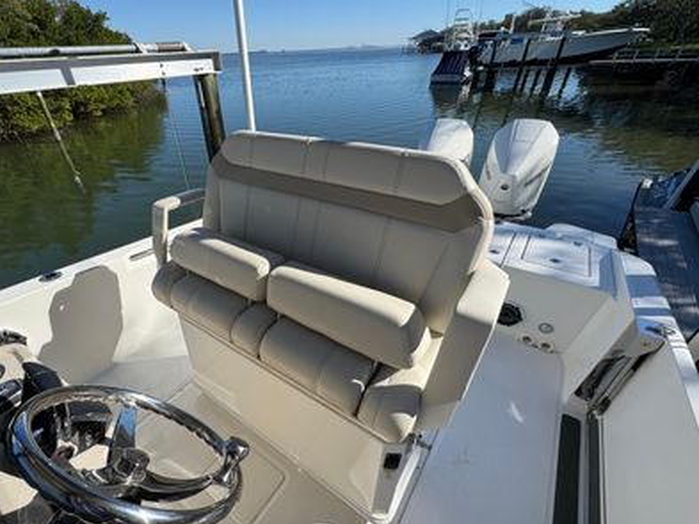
Q1. The steering wheel at (121, 464) or the seat backrest: which one is farther away from the camera?
A1. seat backrest

Q2. The seat cushion at (351, 315), length end to end? Give it in metres. Digits only.
A2. 0.50

Q3. How big is the seat backrest along its longest side? Give it in metres. Digits only.
A3. 0.96

